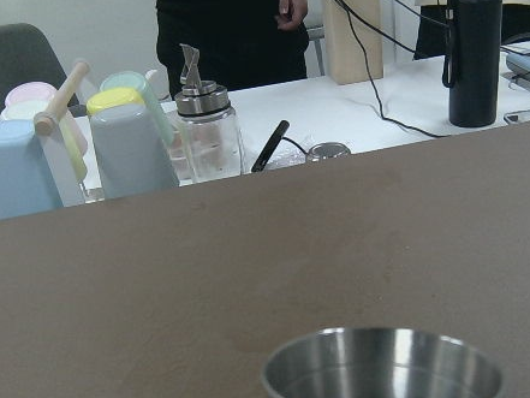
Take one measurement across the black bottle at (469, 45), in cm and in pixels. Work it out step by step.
Actual size ~ 7.1 cm
Edges: (447, 45), (499, 47)
Size in pixels = sqrt((499 - 447)**2 + (47 - 45)**2) = 52 px
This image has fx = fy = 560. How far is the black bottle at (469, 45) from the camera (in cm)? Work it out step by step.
Distance = focal length * actual size / size in pixels = 560 * 7.1 / 52 = 76.5 cm
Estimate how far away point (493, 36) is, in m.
0.771
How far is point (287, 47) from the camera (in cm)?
142.4
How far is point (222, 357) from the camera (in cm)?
30.8
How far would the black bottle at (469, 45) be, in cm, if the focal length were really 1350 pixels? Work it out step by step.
Distance = focal length * actual size / size in pixels = 1350 * 7.1 / 52 = 184.3 cm
